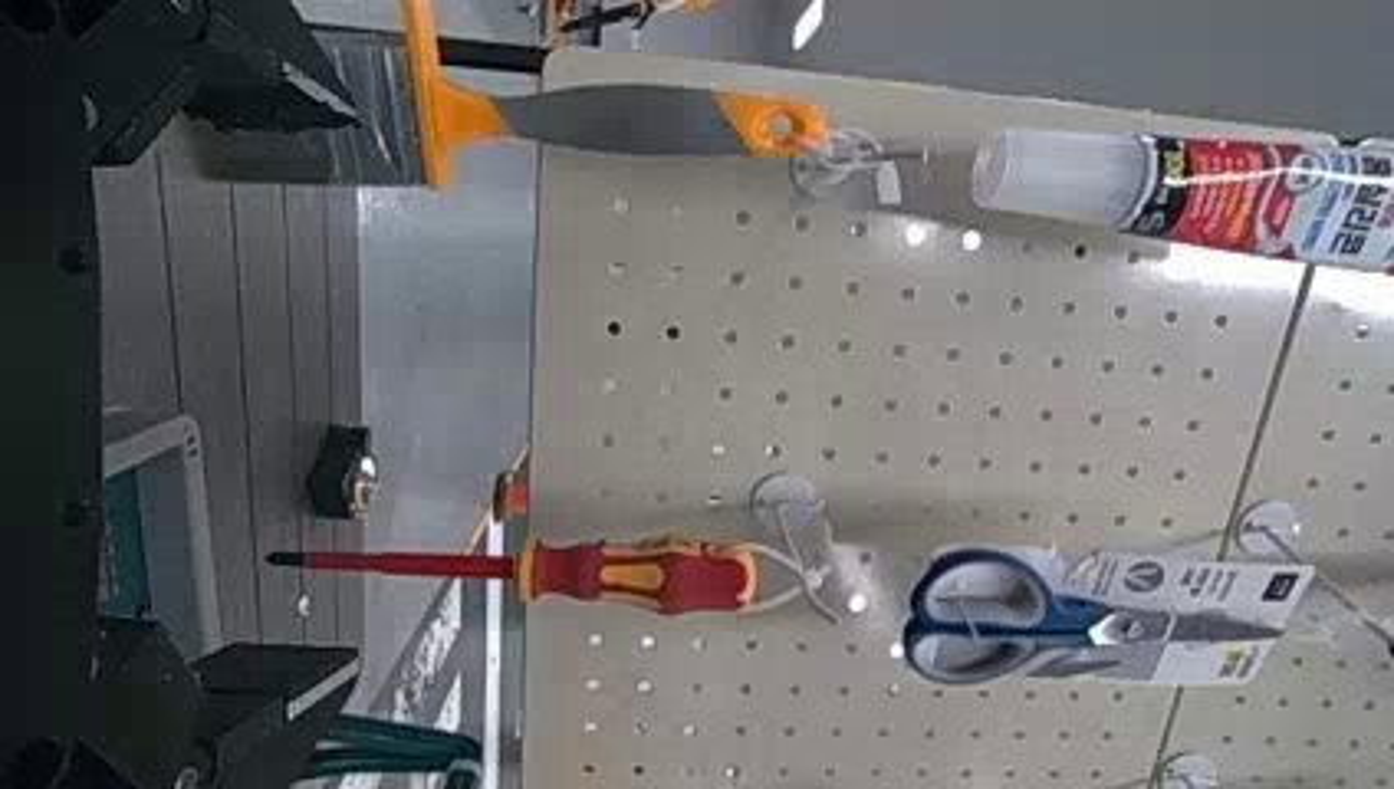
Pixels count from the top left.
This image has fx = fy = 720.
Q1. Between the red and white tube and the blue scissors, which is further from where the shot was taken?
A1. the blue scissors

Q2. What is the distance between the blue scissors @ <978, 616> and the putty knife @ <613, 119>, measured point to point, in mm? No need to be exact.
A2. about 255 mm

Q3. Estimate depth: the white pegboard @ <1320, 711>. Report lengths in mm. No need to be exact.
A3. about 448 mm

